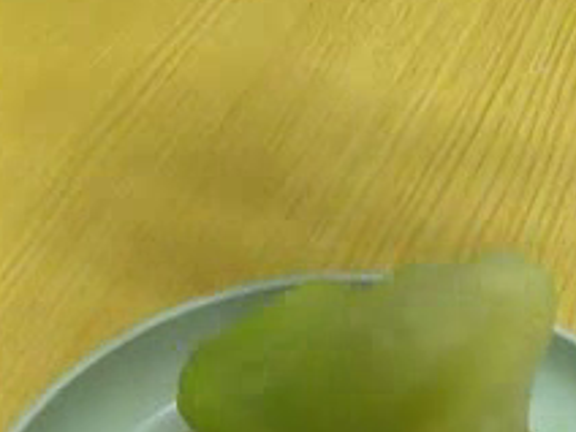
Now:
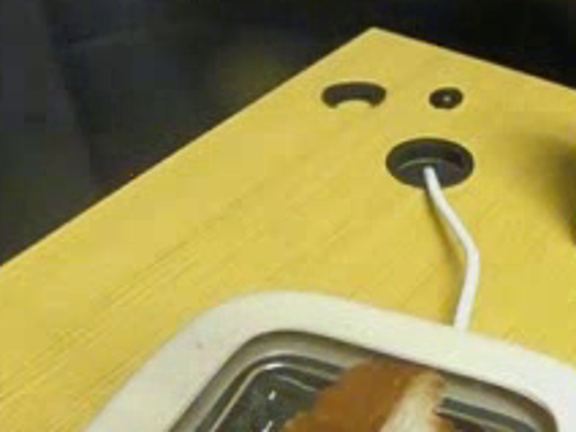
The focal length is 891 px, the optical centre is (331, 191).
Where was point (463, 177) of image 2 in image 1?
out of view
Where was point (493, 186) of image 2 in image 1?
out of view
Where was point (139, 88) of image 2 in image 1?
out of view
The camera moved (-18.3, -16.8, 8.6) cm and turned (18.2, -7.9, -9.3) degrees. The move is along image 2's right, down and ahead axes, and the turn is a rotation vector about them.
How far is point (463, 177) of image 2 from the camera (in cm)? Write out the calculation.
Same point in image 1: out of view, so can't triangulate
Depth ≈ 57.4 cm
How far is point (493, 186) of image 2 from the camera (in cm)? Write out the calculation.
Same point in image 1: out of view, so can't triangulate
Depth ≈ 56.4 cm
